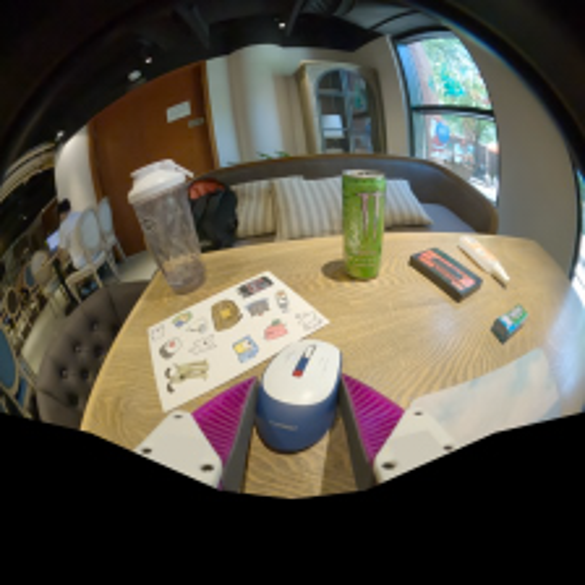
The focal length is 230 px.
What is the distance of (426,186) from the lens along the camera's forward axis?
1142 mm

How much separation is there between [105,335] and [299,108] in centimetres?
276.3

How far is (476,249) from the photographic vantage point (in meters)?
0.33

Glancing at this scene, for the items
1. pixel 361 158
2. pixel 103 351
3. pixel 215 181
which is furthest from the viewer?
pixel 215 181

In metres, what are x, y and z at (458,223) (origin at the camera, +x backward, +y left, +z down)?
(-0.931, -0.879, -0.366)

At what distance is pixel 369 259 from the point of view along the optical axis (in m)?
0.30

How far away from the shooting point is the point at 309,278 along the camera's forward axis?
1.134 ft

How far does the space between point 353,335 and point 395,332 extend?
50 mm

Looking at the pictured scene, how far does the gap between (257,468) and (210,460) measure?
0.11 metres

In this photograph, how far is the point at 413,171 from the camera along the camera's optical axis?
1122 mm

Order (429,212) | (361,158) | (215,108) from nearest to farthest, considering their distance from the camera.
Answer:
1. (429,212)
2. (361,158)
3. (215,108)

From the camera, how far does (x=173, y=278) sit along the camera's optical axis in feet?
1.09

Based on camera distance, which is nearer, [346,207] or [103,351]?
[346,207]

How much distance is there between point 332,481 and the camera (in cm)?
12.8

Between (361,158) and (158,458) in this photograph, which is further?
(361,158)

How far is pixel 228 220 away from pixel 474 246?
1.00 metres

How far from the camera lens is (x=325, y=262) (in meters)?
0.38

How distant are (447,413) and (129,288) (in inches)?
29.93

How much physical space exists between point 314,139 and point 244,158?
834 millimetres

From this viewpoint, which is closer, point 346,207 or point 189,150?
point 346,207

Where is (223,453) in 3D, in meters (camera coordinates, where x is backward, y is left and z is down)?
(-0.071, 0.028, 0.064)

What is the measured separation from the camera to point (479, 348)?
194mm

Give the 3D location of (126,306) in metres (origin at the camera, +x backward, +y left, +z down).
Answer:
(-0.538, 0.488, 0.043)
